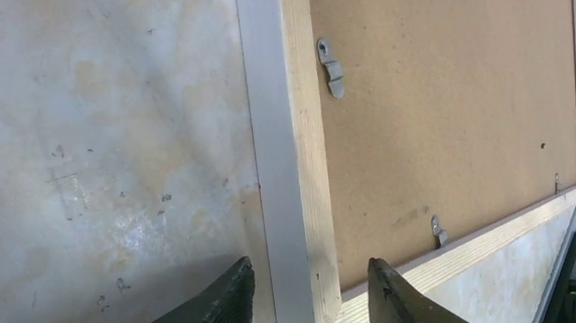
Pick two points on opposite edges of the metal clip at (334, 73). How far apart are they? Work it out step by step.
Real size ≈ 2.4 cm
Edges: (322, 38), (342, 96)
Apparent size = sqrt((342 - 322)^2 + (96 - 38)^2) = 61 px
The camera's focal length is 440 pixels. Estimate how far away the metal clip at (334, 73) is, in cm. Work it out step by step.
Depth = focal length * real size / apparent size = 440 * 2.4 / 61 = 17.3 cm
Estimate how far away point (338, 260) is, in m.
0.177
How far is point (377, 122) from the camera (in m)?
0.198
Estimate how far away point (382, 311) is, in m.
0.121
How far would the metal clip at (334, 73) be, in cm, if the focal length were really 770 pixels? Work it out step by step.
Depth = focal length * real size / apparent size = 770 * 2.4 / 61 = 30.3 cm
